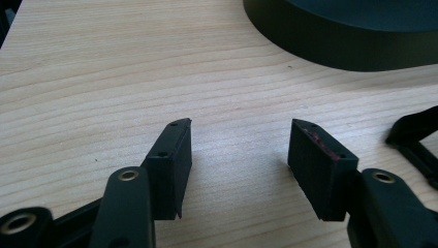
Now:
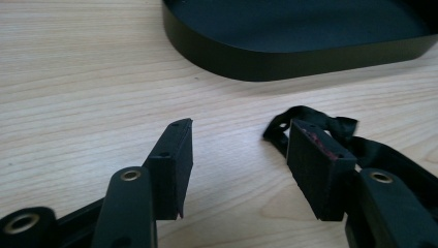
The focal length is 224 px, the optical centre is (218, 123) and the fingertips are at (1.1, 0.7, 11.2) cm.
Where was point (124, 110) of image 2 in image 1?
[209, 102]
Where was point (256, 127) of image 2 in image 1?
[373, 130]
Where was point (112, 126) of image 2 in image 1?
[197, 121]
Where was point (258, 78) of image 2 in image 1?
[367, 66]
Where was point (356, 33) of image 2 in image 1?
out of view
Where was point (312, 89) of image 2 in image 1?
out of view
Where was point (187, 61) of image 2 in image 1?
[276, 46]
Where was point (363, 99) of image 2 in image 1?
out of view
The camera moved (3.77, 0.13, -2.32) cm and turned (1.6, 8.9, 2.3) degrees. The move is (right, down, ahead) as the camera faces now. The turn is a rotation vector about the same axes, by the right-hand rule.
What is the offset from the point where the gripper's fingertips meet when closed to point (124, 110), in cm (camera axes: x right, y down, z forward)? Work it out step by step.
In image 1: (209, 102)
Lens distortion: small
Corrected for the turn = (209, 102) rotated by (-1.6, -8.9, -2.3) degrees = (173, 109)
Shift in x = 173 - 124 = 49 px
Pixels from centre = 173 - 218 = -45 px
Depth = (focal length * move right - pixels from centre * move ahead) / shift = (224 * 3.77 - (-45) * (-2.32)) / 49 = (844.48 - 104.4) / 49 = 740.08 / 49 = 15.1 cm
Right of the camera = (x - centre x) * depth / focal length = (124 - 218) * 15.1 / 224 = -6.3 cm
Down from the camera = (y - centre y) * depth / focal length = (110 - 123) * 15.1 / 224 = -0.9 cm
Offset = (right, down, depth) - fingertips = (-6.3, -0.9, 15.1) - (1.1, 0.7, 11.2) = (-7.4, -1.6, 3.9) cm
If I closed now, would that point be between the fingertips? no
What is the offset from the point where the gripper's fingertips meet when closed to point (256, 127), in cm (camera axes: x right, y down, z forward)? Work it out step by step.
In image 1: (373, 130)
Lens distortion: small
Corrected for the turn = (373, 130) rotated by (-1.6, -8.9, -2.3) degrees = (327, 130)
Shift in x = 327 - 256 = 71 px
Pixels from centre = 327 - 218 = 109 px
Depth = (focal length * move right - pixels from centre * move ahead) / shift = (224 * 3.77 - 109 * (-2.32)) / 71 = (844.48 - (-252.88)) / 71 = 1097.36 / 71 = 15.5 cm
Right of the camera = (x - centre x) * depth / focal length = (256 - 218) * 15.5 / 224 = 2.6 cm
Down from the camera = (y - centre y) * depth / focal length = (127 - 123) * 15.5 / 224 = 0.3 cm
Offset = (right, down, depth) - fingertips = (2.6, 0.3, 15.5) - (1.1, 0.7, 11.2) = (1.5, -0.4, 4.3) cm
If I closed now, would that point be between the fingertips? no
